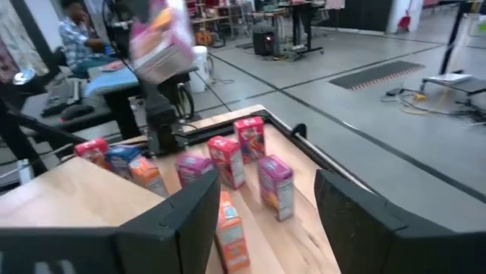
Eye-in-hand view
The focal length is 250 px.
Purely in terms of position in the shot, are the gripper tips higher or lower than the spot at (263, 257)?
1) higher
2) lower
1

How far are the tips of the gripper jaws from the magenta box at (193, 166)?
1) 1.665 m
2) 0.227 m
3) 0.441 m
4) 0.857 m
3

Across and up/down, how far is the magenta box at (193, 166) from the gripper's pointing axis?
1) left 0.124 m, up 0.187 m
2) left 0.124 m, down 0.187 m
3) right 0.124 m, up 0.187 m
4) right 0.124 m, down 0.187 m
2

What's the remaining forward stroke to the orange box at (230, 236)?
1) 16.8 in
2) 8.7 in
2

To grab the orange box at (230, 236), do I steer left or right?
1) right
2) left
2

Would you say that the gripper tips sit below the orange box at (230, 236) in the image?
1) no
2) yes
1

